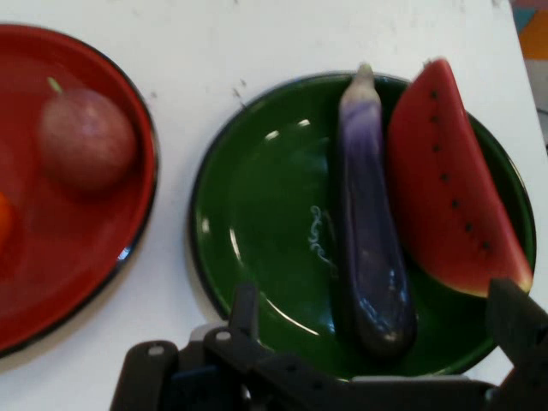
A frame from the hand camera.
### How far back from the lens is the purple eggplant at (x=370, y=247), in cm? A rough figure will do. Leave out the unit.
33

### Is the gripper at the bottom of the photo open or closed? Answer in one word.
Open

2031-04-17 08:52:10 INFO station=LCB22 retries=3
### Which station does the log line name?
LCB22

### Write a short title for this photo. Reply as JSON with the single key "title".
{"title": "Toy Produce on Two Colorful Plates"}

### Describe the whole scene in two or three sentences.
Two glossy plates, one red and one green, sit on a white surface with a few dark marks. The green plate holds a purple eggplant and a watermelon slice, while the red one, cut off by the photo's edge, holds a round reddish-purple item and part of something orange. Black gripper parts show along the bottom.

